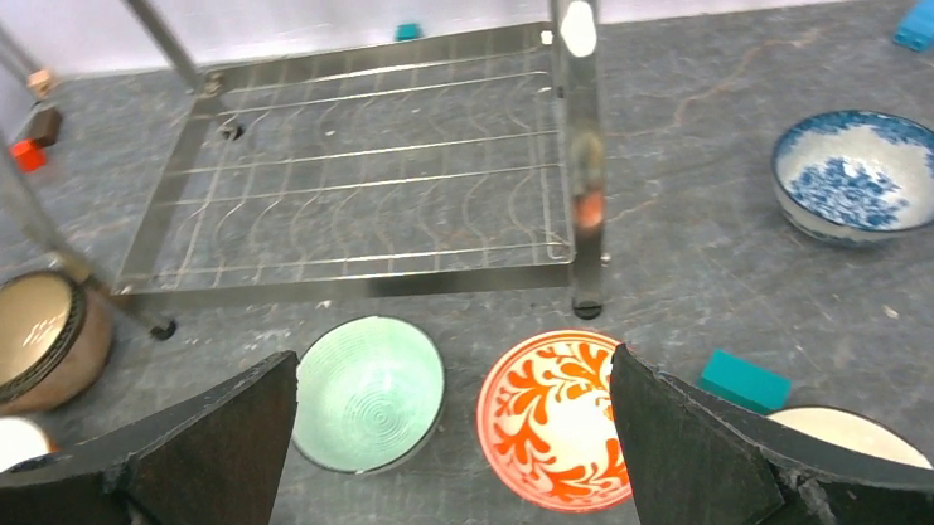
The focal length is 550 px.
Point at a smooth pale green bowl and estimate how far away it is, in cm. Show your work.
Pixel: (369, 368)
Endpoints: (363, 472), (375, 317)
Apparent size = sqrt((375 - 363)^2 + (472 - 317)^2) = 155 px
True size ≈ 10.8 cm
Distance = focal length * true size / apparent size = 550 * 10.8 / 155 = 38.3 cm
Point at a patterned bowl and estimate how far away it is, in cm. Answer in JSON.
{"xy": [867, 170], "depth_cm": 42.4}
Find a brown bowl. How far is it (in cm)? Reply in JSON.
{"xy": [25, 346], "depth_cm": 43.8}
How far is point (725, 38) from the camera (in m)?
0.563
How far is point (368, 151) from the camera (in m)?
0.571
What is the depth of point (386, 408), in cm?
40.3
